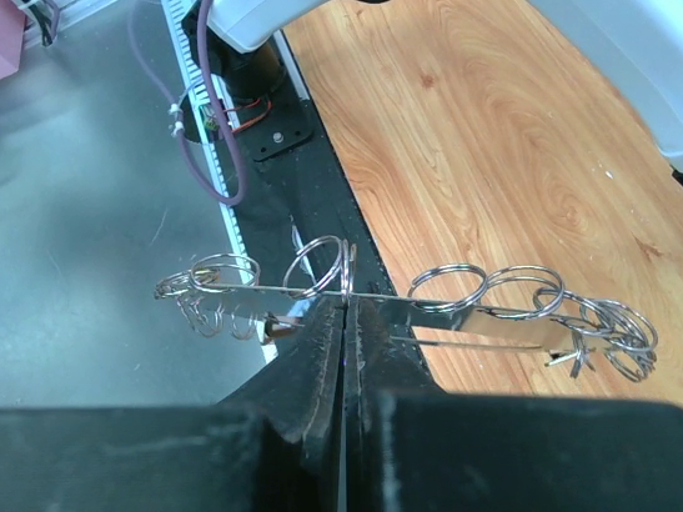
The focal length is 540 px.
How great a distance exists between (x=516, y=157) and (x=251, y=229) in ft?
0.86

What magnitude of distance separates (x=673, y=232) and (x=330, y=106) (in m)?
0.34

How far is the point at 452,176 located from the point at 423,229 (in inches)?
2.29

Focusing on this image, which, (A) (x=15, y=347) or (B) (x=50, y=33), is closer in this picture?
(A) (x=15, y=347)

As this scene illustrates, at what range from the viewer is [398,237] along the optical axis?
49.6cm

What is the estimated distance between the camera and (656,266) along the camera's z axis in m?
0.43

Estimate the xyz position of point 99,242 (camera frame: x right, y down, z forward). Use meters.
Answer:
(-0.264, -0.014, 0.585)

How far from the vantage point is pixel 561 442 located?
0.107 ft

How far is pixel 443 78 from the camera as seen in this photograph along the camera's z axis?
540mm

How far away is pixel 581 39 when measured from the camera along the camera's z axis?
0.25m

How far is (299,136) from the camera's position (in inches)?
21.77

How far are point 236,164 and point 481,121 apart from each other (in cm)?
24.7

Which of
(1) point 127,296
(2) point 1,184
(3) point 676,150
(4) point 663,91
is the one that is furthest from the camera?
(2) point 1,184

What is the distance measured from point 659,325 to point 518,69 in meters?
0.27

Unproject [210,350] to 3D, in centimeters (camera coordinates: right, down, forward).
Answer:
(-12.3, 8.8, 50.6)

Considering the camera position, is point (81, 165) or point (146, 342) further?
point (81, 165)

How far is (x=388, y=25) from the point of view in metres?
0.58

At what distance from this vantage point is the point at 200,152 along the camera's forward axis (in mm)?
589

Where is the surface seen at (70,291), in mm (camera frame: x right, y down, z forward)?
(-289, 38, 572)

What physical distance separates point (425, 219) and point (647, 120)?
0.24 meters

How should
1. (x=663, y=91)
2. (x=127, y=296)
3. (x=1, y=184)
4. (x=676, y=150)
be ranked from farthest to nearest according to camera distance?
(x=1, y=184) > (x=127, y=296) > (x=676, y=150) > (x=663, y=91)

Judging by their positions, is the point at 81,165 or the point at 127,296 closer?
the point at 127,296

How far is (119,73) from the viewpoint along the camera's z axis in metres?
0.67
